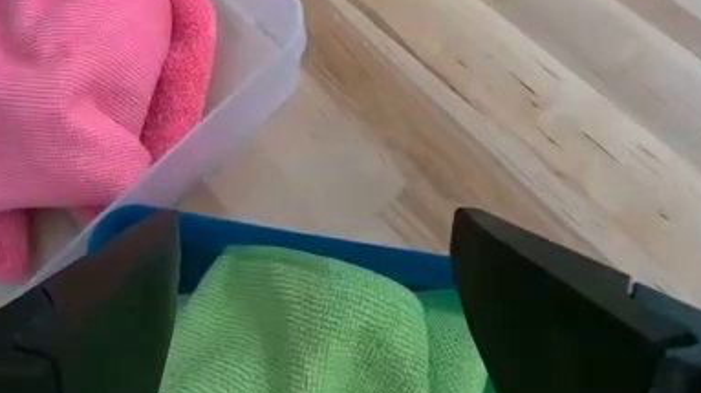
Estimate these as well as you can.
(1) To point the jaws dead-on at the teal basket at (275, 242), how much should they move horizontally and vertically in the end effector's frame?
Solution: 7mm left, 65mm down.
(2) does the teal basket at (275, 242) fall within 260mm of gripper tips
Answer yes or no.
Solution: Yes.
